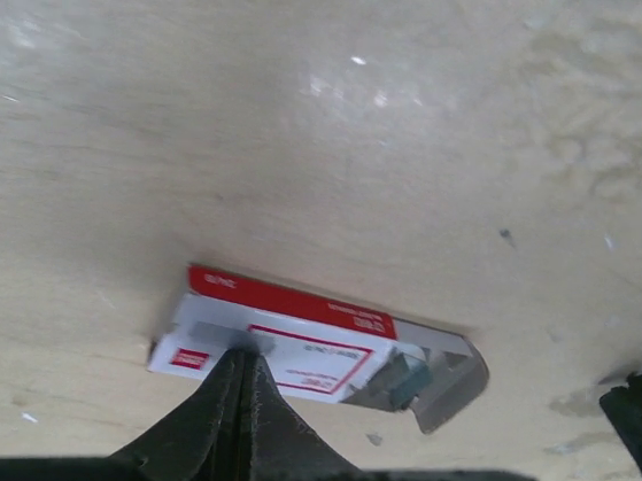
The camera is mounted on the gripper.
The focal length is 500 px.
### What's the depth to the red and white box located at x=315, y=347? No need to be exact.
15 centimeters

